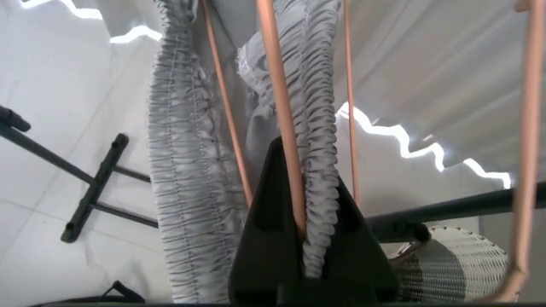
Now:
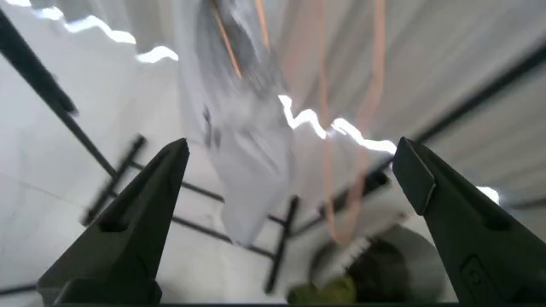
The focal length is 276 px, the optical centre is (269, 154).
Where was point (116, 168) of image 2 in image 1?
[97, 176]
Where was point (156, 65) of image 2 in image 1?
[131, 44]
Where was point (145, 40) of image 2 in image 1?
[120, 20]
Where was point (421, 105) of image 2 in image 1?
[439, 89]
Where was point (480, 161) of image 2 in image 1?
[500, 148]
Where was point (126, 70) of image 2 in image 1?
[98, 55]
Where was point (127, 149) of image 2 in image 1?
[108, 153]
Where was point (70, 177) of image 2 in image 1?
[44, 187]
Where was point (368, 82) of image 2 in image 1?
[381, 65]
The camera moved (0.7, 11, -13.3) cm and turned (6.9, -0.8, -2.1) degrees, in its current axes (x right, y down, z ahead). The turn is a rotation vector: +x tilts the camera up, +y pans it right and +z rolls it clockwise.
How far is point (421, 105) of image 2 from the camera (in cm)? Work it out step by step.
Match in image 1: (439, 89)
Lens distortion: small
Corrected for the turn = (439, 89) rotated by (-6.9, 0.8, 2.1) degrees = (443, 129)
Shift in y = 129 - 105 = 24 px
Pixels from centre = 129 - 154 = -25 px
Depth = (focal length * move down - pixels from centre * move ahead) / shift = (276 * 11 - (-25) * (-13.3)) / 24 = (3036 - 332.5) / 24 = 2703.5 / 24 = 112.6 cm
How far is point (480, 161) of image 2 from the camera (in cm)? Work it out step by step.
Match in image 1: (500, 148)
Lens distortion: small
Corrected for the turn = (500, 148) rotated by (-6.9, 0.8, 2.1) degrees = (508, 190)
Shift in y = 190 - 161 = 29 px
Pixels from centre = 190 - 154 = 36 px
Depth = (focal length * move down - pixels from centre * move ahead) / shift = (276 * 11 - 36 * (-13.3)) / 29 = (3036 - (-478.8)) / 29 = 3514.8 / 29 = 121.2 cm
